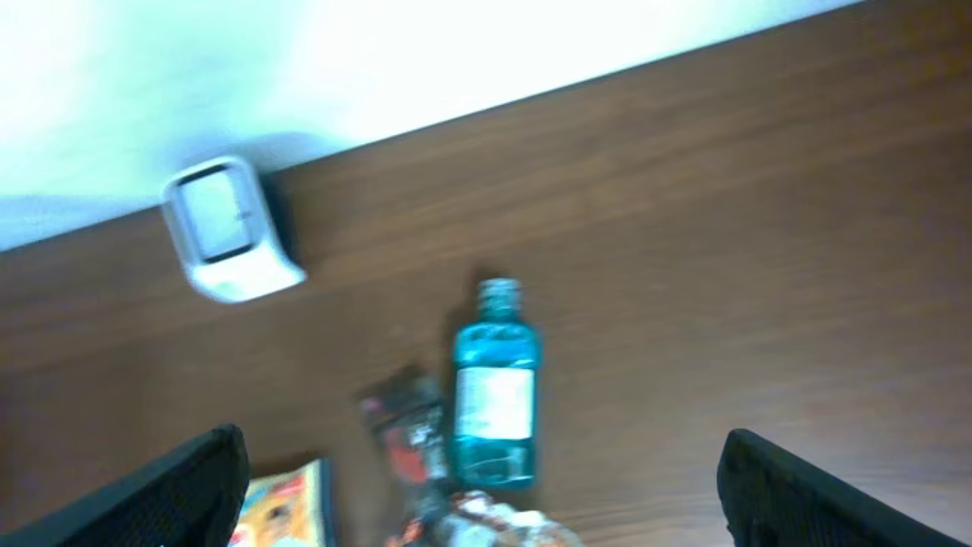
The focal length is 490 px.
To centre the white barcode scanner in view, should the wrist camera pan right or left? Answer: Left
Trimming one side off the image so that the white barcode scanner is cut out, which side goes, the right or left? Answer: Left
